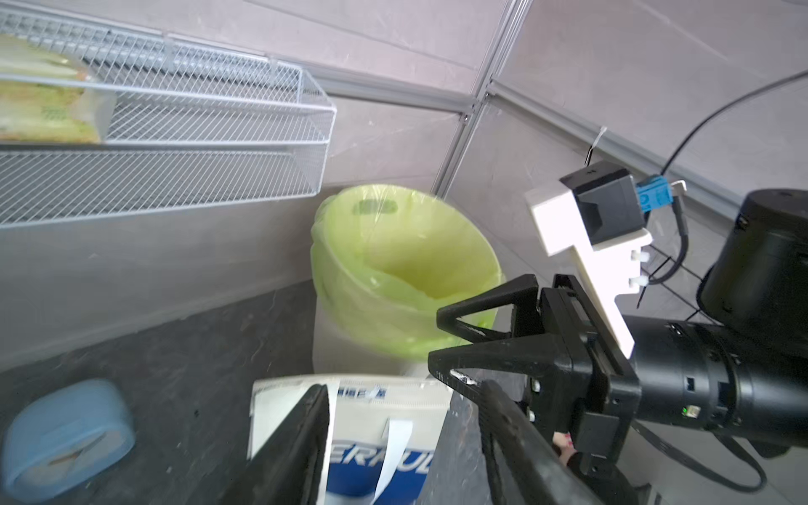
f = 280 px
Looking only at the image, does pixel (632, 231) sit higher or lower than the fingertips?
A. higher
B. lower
A. higher
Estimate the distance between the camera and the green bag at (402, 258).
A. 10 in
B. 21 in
B. 21 in
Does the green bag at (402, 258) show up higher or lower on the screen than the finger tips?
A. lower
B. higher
B. higher
